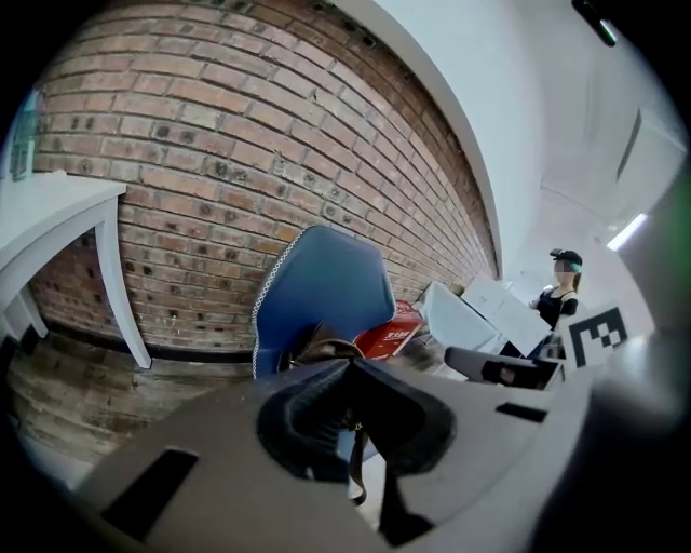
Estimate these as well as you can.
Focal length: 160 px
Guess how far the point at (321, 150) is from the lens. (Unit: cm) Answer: The point at (321, 150) sits about 40.7 centimetres away.
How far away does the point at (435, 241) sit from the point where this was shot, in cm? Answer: Around 91.3 centimetres.
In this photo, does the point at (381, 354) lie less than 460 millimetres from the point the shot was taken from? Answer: no
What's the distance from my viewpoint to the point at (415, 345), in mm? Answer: Close to 1633 millimetres.
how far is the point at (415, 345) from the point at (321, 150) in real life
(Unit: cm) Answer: Close to 185.8 centimetres.
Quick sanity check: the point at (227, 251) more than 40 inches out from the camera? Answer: no
